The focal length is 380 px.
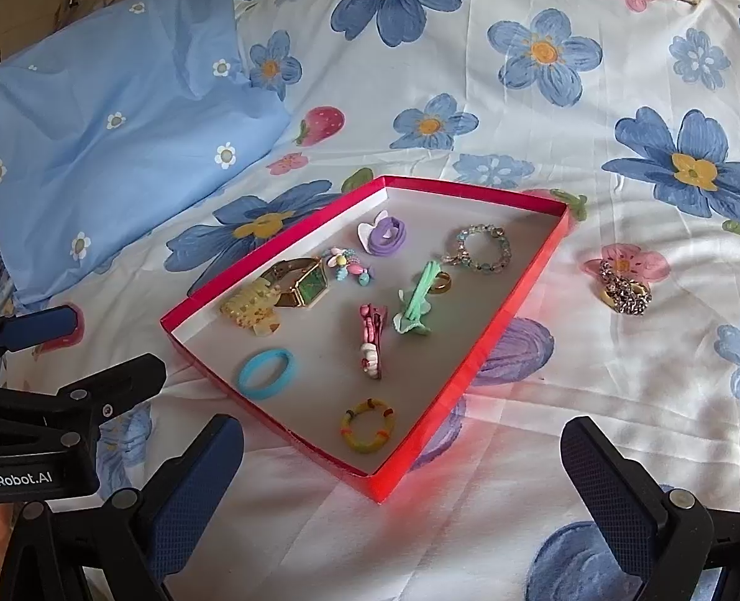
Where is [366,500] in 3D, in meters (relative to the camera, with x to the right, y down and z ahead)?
(-0.003, 0.089, 0.154)

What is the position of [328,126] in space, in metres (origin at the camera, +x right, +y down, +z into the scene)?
(-0.086, -0.340, 0.691)

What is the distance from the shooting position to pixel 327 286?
0.302 metres

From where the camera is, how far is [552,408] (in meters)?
0.173

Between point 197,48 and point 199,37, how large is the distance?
3.0 cm

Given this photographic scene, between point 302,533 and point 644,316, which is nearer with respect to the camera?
point 302,533

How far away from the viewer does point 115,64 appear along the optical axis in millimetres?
575

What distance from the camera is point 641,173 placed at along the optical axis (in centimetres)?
40.3

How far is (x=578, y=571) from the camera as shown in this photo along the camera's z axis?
100 mm

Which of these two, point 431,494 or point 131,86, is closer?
point 431,494

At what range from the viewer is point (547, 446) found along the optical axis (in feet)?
0.514

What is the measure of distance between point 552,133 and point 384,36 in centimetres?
33.7

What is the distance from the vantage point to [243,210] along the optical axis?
0.539 meters

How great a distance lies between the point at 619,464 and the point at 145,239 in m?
0.621

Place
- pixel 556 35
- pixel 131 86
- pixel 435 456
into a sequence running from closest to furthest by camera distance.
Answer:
pixel 435 456, pixel 556 35, pixel 131 86

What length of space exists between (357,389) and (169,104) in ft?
2.623

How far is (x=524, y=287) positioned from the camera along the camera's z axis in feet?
0.753
